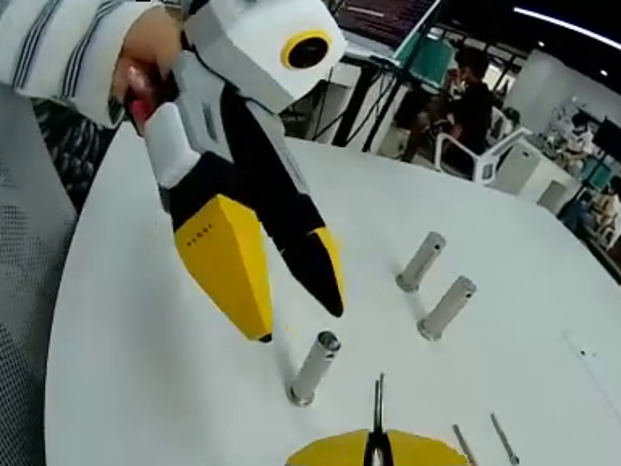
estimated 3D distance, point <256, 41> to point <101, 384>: 20.6 centimeters
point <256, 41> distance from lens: 14.5 centimeters
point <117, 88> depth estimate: 16.5 centimeters
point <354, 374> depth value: 23.1 centimeters
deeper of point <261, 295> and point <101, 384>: Point <101, 384>
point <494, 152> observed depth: 191.8 centimeters
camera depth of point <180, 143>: 11.5 centimeters
